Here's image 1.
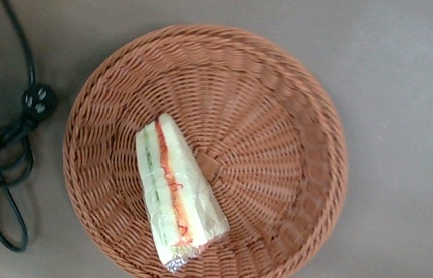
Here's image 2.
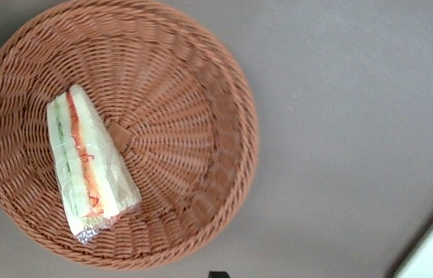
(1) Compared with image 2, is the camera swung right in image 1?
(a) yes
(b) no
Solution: b
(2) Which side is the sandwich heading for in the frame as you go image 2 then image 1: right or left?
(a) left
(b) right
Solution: b
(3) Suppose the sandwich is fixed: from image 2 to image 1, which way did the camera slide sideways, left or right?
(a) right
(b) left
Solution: b
